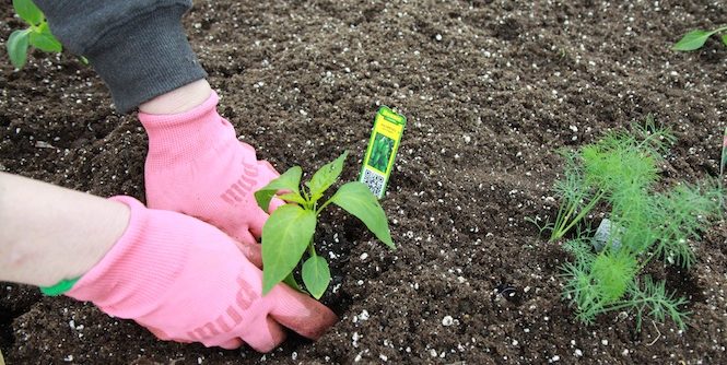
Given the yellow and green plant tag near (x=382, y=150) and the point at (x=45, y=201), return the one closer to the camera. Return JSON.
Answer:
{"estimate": "point at (x=45, y=201)"}
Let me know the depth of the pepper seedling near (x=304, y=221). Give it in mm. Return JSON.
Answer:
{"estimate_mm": 763}
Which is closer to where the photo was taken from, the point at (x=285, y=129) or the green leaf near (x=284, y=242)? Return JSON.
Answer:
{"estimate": "green leaf near (x=284, y=242)"}
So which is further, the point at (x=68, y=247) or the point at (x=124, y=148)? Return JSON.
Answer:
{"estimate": "point at (x=124, y=148)"}
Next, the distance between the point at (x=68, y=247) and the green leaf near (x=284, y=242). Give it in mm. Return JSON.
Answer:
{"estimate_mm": 162}
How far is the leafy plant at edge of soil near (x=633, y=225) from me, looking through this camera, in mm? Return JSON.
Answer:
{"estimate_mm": 837}
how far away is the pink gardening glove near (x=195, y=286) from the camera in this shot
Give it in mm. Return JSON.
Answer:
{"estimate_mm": 782}
